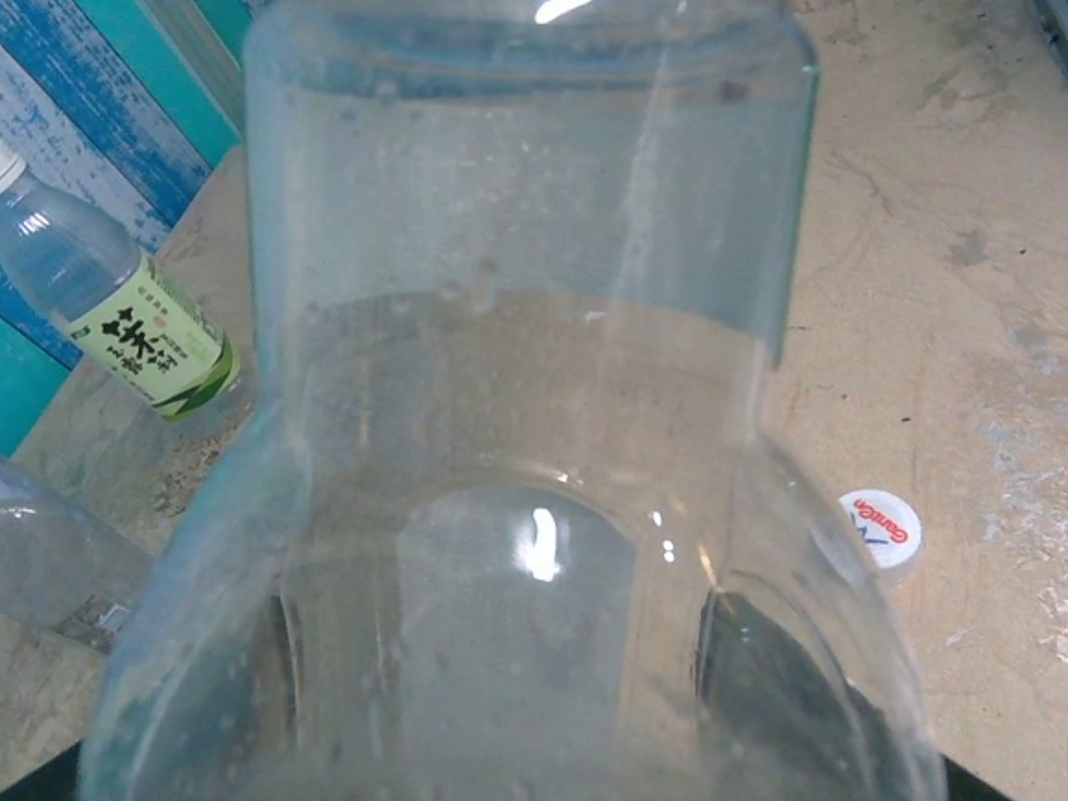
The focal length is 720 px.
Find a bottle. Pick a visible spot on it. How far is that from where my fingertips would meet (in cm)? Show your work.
Where the fingertips would meet: at (496, 629), depth ≈ 9.5 cm
Bottle: at (69, 257), depth ≈ 36.7 cm
Forward = object depth - fingertip depth = 36.7 - 9.5 = 27.2 cm
Right of the fingertips ≈ -21.8 cm
Down from the fingertips ≈ -9.6 cm
Straight-line distance = sqrt(forward^2 + right^2 + down^2) = sqrt(27.2^2 + (-21.8)^2 + (-9.6)^2) = 36.2 cm
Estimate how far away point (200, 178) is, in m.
0.779
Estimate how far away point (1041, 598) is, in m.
0.228
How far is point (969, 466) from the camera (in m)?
0.263
